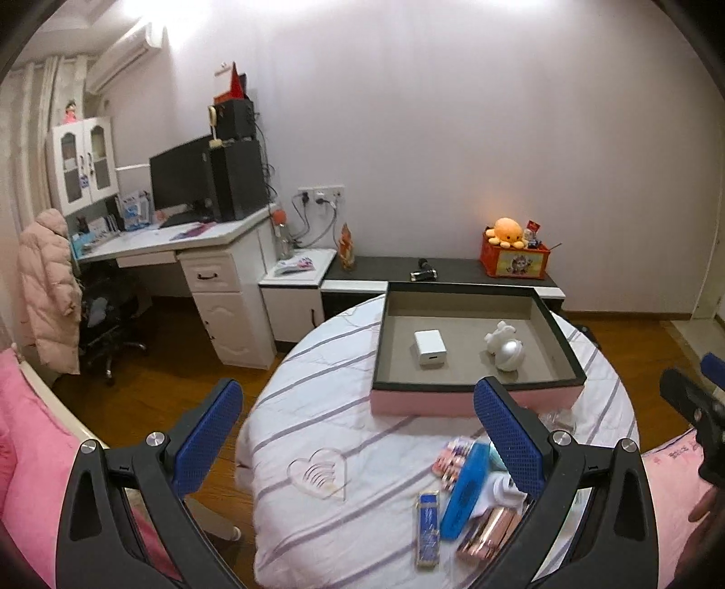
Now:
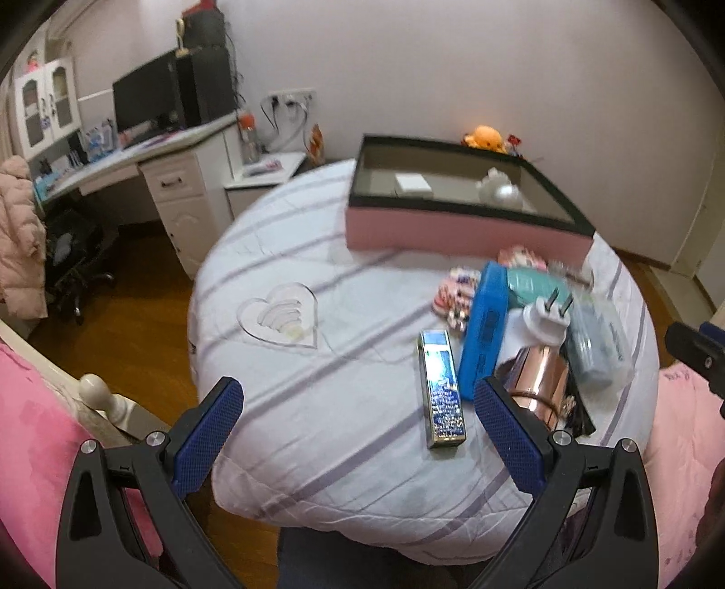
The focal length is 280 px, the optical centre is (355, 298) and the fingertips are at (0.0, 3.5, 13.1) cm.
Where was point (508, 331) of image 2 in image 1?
[482, 494]
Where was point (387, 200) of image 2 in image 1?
[402, 386]
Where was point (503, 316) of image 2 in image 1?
[480, 484]
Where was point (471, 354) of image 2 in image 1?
[452, 510]
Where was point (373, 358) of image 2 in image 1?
[384, 508]
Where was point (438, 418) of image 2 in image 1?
[424, 549]
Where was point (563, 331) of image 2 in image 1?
[521, 498]
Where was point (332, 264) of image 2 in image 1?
[358, 430]
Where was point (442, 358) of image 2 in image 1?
[431, 512]
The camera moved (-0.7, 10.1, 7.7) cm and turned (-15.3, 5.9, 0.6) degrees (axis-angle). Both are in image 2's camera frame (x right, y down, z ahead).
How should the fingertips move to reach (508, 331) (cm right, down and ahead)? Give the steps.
Match in image 1: (482, 494)
Lens distortion: too large to triangulate
Depth by eye ~ 17.4 cm
Right of the camera ~ 10.7 cm
Down from the camera ~ 2.4 cm
Offset = (right, down, depth) - fingertips = (10.7, 2.4, 17.4) - (0.0, 3.5, 13.1) = (10.7, -1.1, 4.3) cm
If I closed now, would that point be between the fingertips? no
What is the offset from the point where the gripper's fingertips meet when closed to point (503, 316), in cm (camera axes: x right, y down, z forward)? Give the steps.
Match in image 1: (480, 484)
Lens distortion: too large to triangulate
Depth by eye ~ 17.3 cm
Right of the camera ~ 10.2 cm
Down from the camera ~ 1.3 cm
Offset = (right, down, depth) - fingertips = (10.2, 1.3, 17.3) - (0.0, 3.5, 13.1) = (10.2, -2.2, 4.2) cm
If I closed now, would that point be between the fingertips? no
